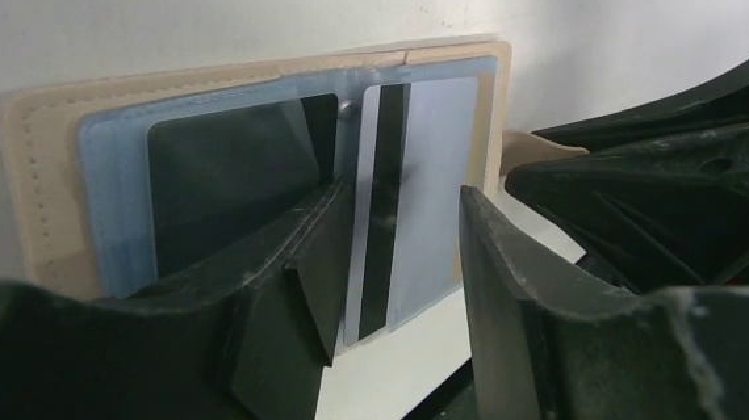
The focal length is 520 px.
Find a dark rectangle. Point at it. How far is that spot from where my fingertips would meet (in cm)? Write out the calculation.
Where the fingertips would meet: at (401, 191), depth ≈ 15.0 cm
Dark rectangle: at (234, 175), depth ≈ 12.8 cm
Ahead = object depth − fingertip depth = 12.8 − 15.0 = -2.2 cm
Right of the fingertips ≈ -4.1 cm
Down from the fingertips ≈ -0.6 cm
Straight-line distance = √(ahead² + right² + down²) = √((-2.2)² + (-4.1)² + (-0.6)²) = 4.7 cm
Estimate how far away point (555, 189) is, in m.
0.203
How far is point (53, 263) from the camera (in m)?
0.103
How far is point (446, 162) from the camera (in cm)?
18.4
